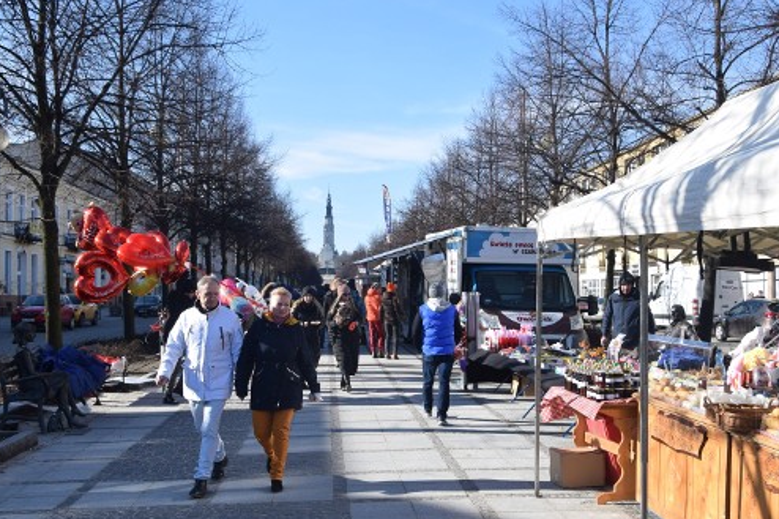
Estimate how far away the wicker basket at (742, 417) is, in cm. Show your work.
Edges: (717, 412), (766, 412)
True size ~ 28.0 cm
Apparent size = 766 - 717 = 49 px
Focal length ~ 900 px
Depth = focal length * true size / apparent size = 900 * 28.0 / 49 = 514.3 cm
